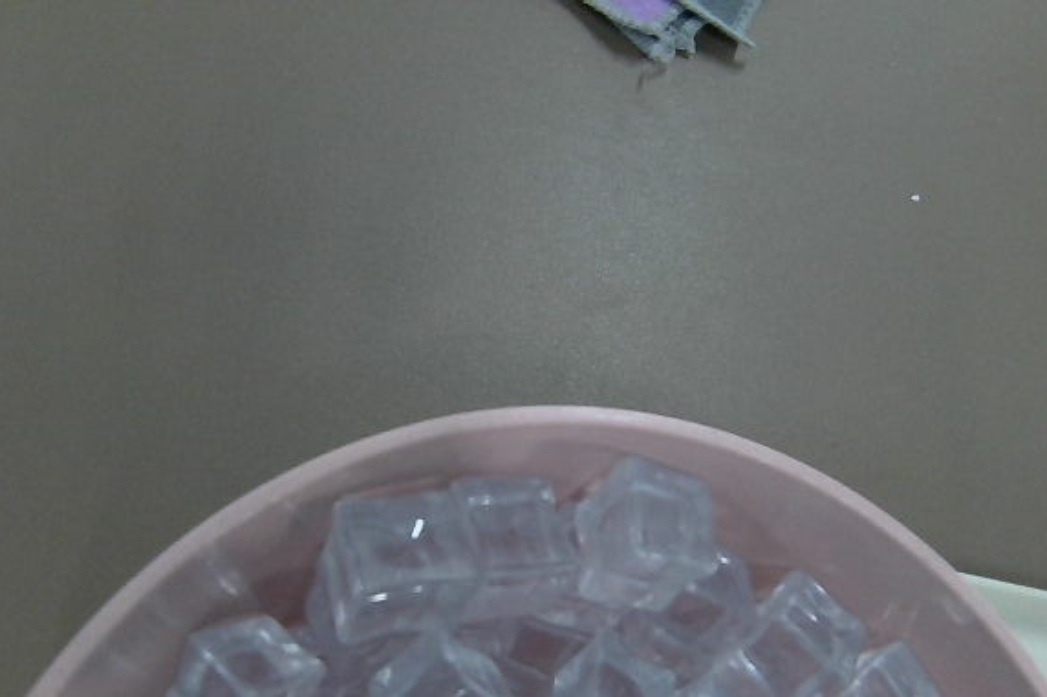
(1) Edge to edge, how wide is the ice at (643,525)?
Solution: 2.6 cm
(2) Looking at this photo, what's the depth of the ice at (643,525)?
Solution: 16.6 cm
